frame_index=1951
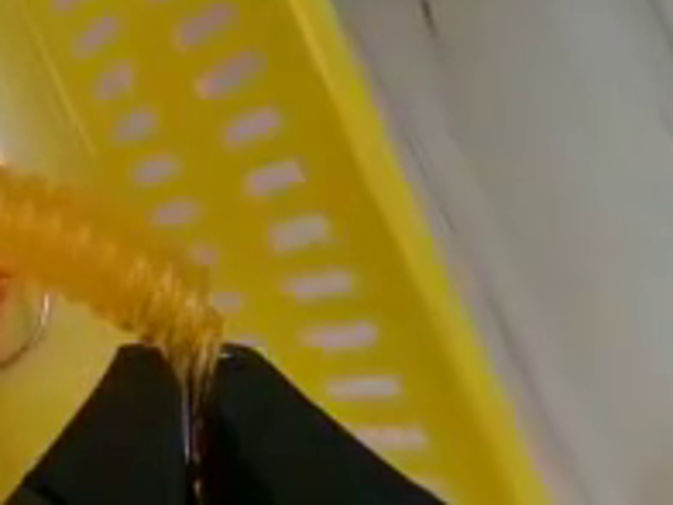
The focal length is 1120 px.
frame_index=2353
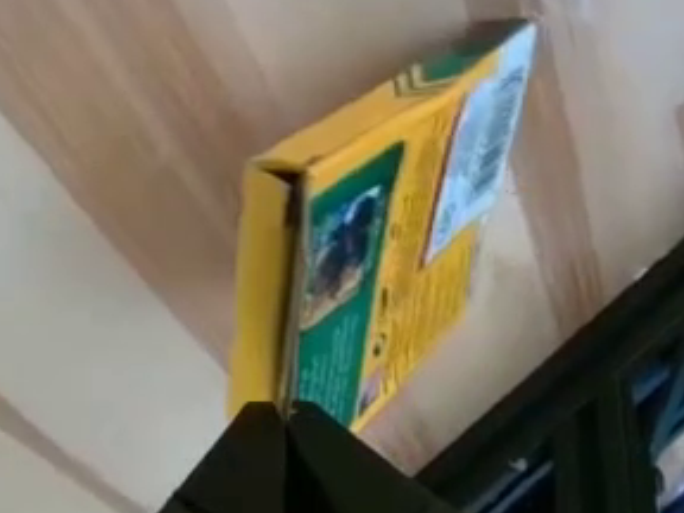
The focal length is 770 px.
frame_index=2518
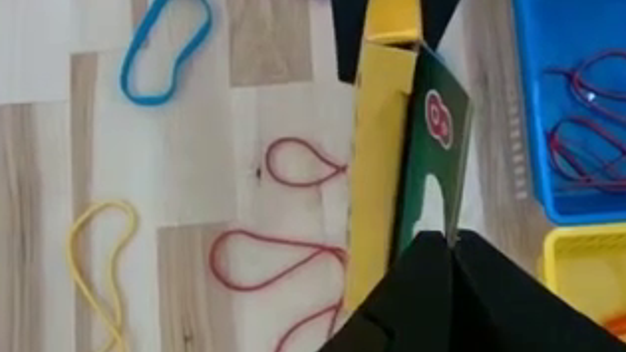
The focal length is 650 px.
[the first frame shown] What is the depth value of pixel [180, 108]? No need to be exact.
15 centimetres
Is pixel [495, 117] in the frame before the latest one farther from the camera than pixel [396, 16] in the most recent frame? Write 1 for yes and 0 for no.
1
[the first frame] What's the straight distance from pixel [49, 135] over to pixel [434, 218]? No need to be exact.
7 centimetres
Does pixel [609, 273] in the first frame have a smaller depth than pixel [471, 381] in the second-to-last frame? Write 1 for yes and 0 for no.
1
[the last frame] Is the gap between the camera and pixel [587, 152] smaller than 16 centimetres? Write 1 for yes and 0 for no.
0
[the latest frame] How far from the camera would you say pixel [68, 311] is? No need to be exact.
36 centimetres
